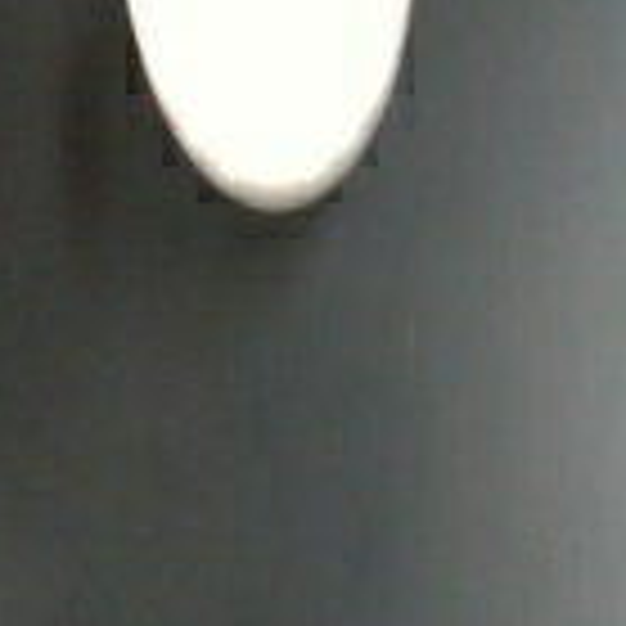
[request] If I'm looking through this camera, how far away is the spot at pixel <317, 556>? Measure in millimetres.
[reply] I'd estimate 162 mm.
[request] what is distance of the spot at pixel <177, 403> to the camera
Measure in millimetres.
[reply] It's about 167 mm away.
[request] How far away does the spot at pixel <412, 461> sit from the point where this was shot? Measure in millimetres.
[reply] Looks like 164 mm.
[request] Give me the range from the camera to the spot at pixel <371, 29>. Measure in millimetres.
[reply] Its depth is about 142 mm.
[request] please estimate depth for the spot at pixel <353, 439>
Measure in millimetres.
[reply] Approximately 165 mm.
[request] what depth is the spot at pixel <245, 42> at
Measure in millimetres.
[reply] Approximately 136 mm.
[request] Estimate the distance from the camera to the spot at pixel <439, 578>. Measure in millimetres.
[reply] Estimated at 161 mm.
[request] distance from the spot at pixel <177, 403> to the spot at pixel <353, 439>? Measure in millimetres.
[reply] I'd say 41 mm.
